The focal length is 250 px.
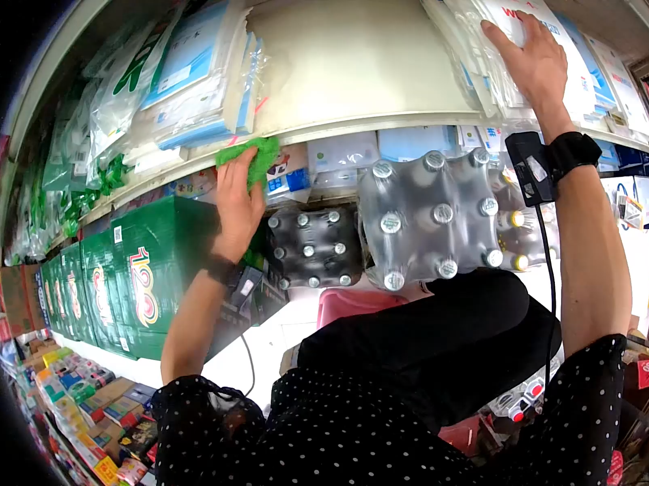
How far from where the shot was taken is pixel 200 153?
0.361 m

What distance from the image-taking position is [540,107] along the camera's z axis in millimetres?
149

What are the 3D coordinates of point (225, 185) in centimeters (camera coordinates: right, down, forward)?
(-14.4, -8.1, 33.2)

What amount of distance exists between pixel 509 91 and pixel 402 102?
6.76 inches

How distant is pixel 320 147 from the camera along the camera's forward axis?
0.603 m

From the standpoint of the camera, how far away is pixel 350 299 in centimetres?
77.5

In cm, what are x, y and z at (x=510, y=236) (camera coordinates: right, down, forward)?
(31.3, -1.3, 34.0)

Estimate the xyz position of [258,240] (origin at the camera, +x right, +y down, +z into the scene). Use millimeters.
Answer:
(-181, -8, 671)

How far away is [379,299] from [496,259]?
0.522m

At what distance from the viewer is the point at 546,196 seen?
14.8 centimetres

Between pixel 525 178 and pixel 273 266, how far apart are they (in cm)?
67.9

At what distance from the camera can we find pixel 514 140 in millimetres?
165

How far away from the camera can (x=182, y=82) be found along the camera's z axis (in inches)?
9.31

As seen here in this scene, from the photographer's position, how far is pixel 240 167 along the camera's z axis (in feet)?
1.055

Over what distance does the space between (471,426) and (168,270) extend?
34.37 inches

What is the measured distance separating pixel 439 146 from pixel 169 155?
0.630 meters

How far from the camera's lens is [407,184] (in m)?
0.374

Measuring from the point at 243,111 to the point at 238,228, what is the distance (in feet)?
0.563
